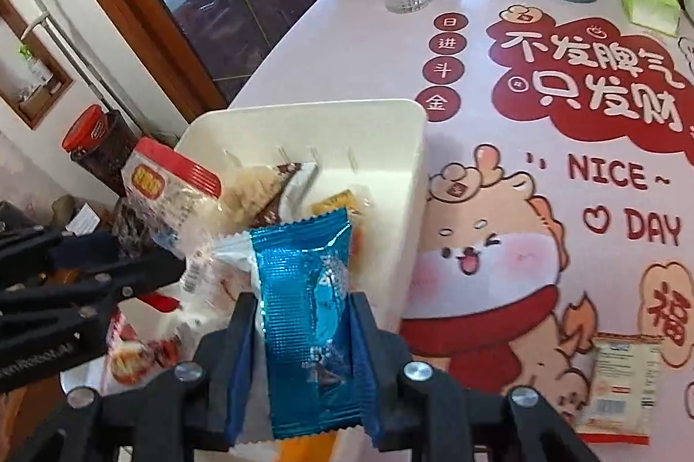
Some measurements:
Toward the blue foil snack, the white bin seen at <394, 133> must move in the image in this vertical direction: down.
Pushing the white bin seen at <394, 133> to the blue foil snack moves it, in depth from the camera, closer
